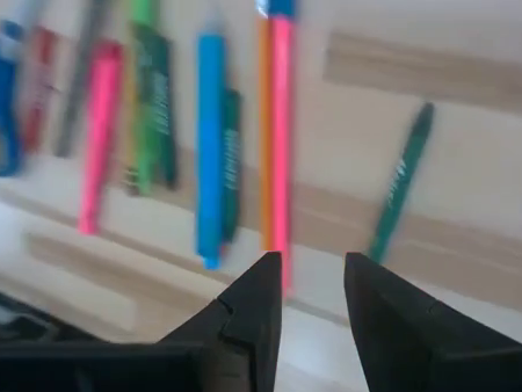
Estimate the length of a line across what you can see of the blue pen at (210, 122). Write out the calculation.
Actual size ≈ 14.0 cm
Endpoints: (210, 269), (211, 21)
Size in the image = sqrt((211 - 210)^2 + (269 - 21)^2) = 248 px
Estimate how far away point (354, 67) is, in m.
0.177
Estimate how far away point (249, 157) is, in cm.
21.1
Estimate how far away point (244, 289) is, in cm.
8.0
